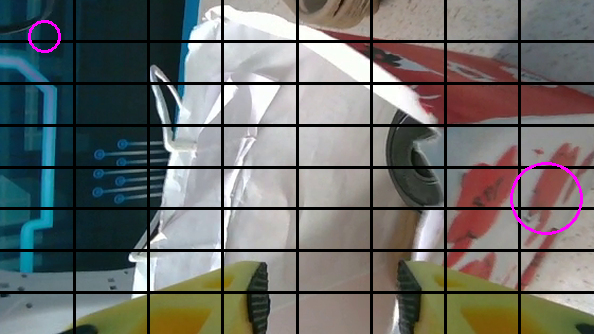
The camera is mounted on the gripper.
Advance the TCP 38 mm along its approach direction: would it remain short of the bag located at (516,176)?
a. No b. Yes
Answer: b
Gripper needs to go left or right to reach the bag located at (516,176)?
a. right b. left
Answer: a
